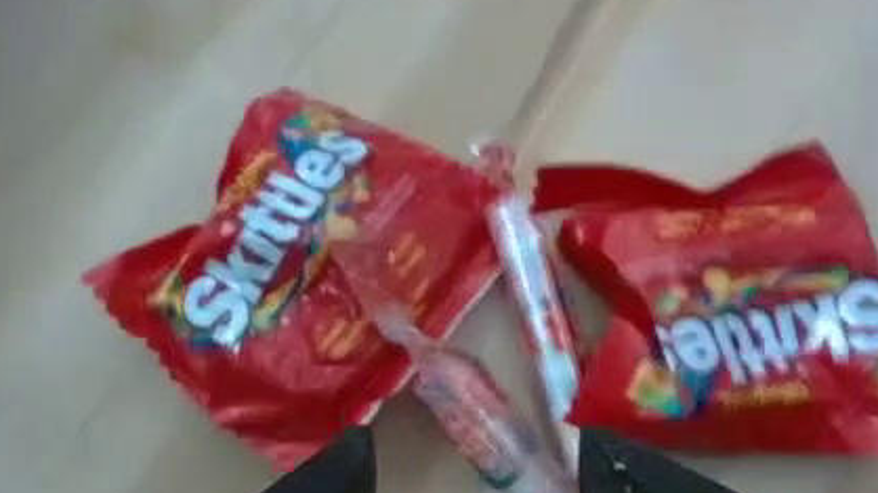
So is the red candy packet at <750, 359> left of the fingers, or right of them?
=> right
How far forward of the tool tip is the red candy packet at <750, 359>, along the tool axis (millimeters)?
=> 27
